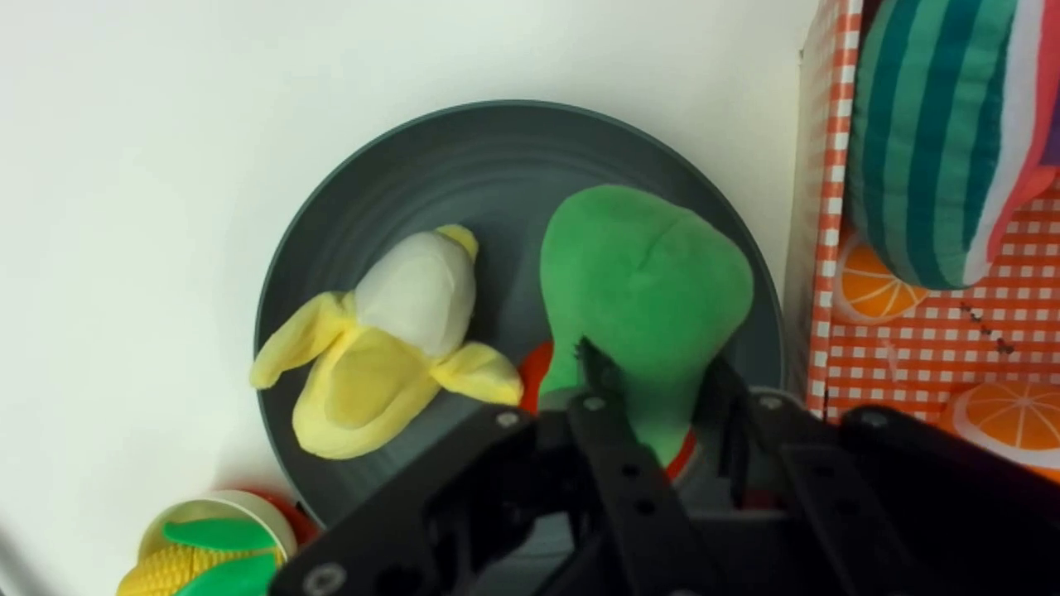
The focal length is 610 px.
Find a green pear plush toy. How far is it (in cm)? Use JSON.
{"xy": [646, 274], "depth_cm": 14.6}
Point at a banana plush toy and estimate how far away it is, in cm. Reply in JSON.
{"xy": [386, 348], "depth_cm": 25.6}
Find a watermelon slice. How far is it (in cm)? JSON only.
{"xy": [922, 148], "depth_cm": 19.2}
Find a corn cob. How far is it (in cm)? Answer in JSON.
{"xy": [175, 569], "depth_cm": 29.6}
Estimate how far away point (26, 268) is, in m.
0.337
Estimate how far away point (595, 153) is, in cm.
28.7
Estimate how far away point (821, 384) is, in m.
0.218
